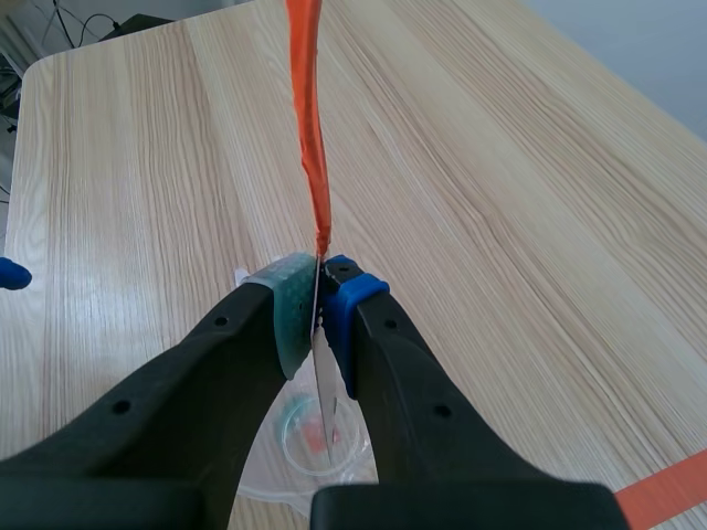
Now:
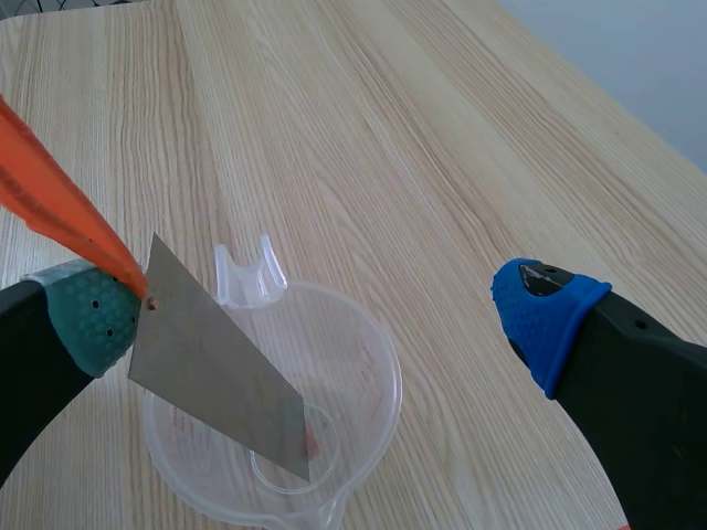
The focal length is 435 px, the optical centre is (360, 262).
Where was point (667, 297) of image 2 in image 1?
[665, 276]
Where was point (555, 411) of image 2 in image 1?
[553, 392]
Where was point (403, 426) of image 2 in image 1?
hidden
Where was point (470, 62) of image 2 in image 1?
[469, 53]
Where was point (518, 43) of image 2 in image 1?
[518, 27]
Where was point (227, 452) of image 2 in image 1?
[262, 442]
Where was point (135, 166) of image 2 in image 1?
[164, 191]
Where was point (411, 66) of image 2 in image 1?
[411, 64]
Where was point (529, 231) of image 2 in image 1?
[529, 221]
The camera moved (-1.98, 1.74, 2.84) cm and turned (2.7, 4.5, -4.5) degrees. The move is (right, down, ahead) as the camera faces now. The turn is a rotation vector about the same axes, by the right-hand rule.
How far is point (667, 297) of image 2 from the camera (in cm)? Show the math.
In image 1: (665, 276)
Lens distortion: small
With the camera's turn undone = (665, 276) rotated by (-2.7, -4.5, 4.5) degrees = (615, 317)
Shift in x = 615 - 667 = -52 px
Pixels from centre = 615 - 360 = 255 px
Depth = (focal length · move right - pixels from centre · move ahead) / shift = (435 · (-1.98) - 255 · 2.84) / (-52) = (-861.3 - 724.2) / (-52) = -1585.5 / (-52) = 30.5 cm
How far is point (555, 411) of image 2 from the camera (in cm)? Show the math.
In image 1: (553, 392)
Lens distortion: small
With the camera's turn undone = (553, 392) rotated by (-2.7, -4.5, 4.5) degrees = (505, 424)
Shift in x = 505 - 555 = -50 px
Pixels from centre = 505 - 360 = 145 px
Depth = (focal length · move right - pixels from centre · move ahead) / shift = (435 · (-1.98) - 145 · 2.84) / (-50) = (-861.3 - 411.8) / (-50) = -1273.1 / (-50) = 25.5 cm
